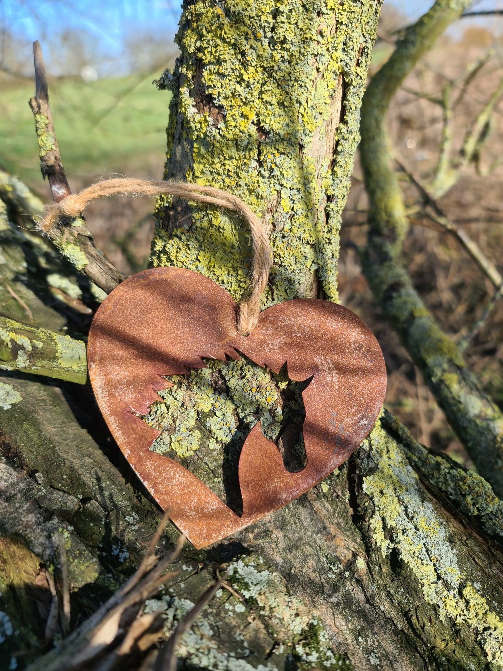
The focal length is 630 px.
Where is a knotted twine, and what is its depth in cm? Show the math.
Pixel: (187, 194)
Edge pixels: (48, 204), (269, 262)
Size in pixels = √((269 − 48)² + (262 − 204)²) = 228 px
True size ≈ 7.6 cm
Distance = focal length × true size / size in pixels = 630 × 7.6 / 228 = 21.0 cm
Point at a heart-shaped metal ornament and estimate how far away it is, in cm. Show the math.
Pixel: (209, 330)
Edge pixels: (88, 352), (374, 421)
Size in pixels = √((374 − 88)² + (421 − 352)²) = 294 px
True size ≈ 10.2 cm
Distance = focal length × true size / size in pixels = 630 × 10.2 / 294 = 21.9 cm
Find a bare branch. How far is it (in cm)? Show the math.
Pixel: (60, 190)
Edge pixels: (33, 43), (104, 290)
Size in pixels = √((104 − 33)² + (290 − 43)²) = 257 px
True size ≈ 9.0 cm
Distance = focal length × true size / size in pixels = 630 × 9.0 / 257 = 22.1 cm
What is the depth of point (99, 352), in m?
0.22
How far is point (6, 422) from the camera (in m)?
0.23
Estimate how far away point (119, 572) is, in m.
0.19
